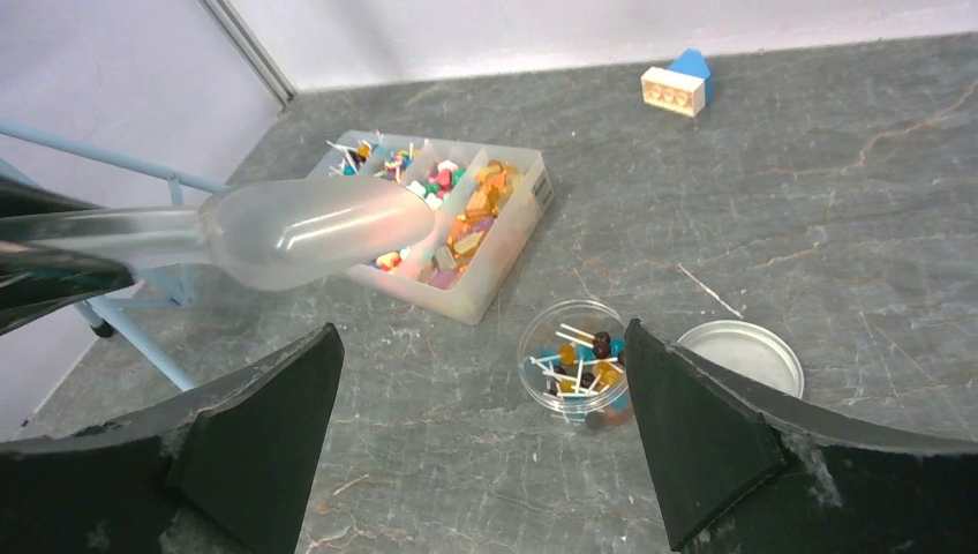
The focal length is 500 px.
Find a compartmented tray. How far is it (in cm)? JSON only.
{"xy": [463, 300], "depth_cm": 42.7}
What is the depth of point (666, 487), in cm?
11.4
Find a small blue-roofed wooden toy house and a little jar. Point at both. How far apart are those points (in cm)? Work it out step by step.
Small blue-roofed wooden toy house: at (677, 87), depth ≈ 50.0 cm
Little jar: at (576, 317), depth ≈ 42.1 cm
Gap in the image plane ≈ 25.4 cm
Depth gap = 50.0 - 42.1 = 7.9 cm
Total distance = √(gap in the image plane² + depth gap²) = √(25.4² + 7.9²) = 26.6 cm
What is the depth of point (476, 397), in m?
0.41
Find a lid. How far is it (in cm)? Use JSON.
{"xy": [738, 345], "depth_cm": 35.9}
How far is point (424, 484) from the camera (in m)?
0.38
